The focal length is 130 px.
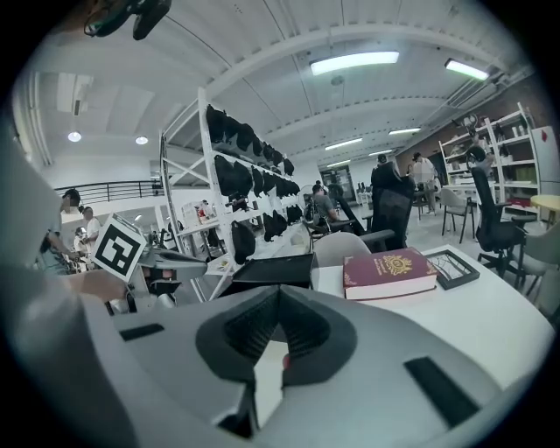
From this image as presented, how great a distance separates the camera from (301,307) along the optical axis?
77 mm

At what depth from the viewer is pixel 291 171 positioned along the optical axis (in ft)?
7.559

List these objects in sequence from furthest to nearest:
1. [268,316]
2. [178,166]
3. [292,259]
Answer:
[178,166]
[292,259]
[268,316]

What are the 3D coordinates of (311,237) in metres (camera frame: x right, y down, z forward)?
(0.536, 0.260, 2.156)

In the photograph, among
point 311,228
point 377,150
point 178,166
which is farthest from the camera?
point 377,150

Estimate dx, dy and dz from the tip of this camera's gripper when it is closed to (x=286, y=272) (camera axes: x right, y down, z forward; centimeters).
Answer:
(2.5, 8.6, 24.1)

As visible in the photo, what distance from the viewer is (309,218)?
2.132m

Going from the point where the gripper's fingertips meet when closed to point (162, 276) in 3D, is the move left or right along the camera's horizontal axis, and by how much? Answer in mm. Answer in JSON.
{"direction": "left", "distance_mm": 175}

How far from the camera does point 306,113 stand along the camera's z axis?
2.351m

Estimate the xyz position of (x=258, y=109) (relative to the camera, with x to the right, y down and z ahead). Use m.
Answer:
(-0.391, -2.066, 1.979)

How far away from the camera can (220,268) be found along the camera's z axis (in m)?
0.893

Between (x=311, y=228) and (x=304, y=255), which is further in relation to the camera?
(x=311, y=228)

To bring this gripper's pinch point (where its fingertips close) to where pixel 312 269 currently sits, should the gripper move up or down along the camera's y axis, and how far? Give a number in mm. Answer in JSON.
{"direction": "down", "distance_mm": 67}

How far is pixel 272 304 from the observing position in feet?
0.302

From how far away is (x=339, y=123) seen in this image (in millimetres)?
2813

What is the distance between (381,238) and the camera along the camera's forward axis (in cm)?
59.9

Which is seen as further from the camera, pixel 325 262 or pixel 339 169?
pixel 339 169

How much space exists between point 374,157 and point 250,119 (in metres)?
4.847

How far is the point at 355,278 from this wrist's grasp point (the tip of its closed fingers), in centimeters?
25.3

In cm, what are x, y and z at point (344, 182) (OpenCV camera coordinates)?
(245.7, -151.1, 462.8)

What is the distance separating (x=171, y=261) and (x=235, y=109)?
2674 mm

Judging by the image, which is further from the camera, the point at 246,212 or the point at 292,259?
the point at 246,212

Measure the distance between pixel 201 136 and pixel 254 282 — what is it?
0.862 metres

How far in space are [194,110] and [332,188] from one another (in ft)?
4.766

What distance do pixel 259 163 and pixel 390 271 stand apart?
1.708 m

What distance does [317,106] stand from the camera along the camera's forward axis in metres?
2.138

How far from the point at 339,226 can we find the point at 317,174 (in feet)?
13.383
